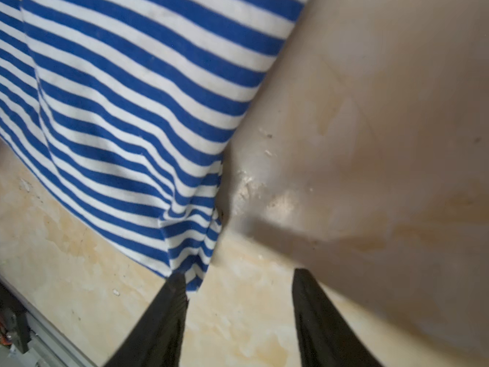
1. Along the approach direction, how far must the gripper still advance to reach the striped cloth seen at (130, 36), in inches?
About 1.2 in.
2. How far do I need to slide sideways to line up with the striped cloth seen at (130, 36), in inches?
Estimate: 1.4 in left.
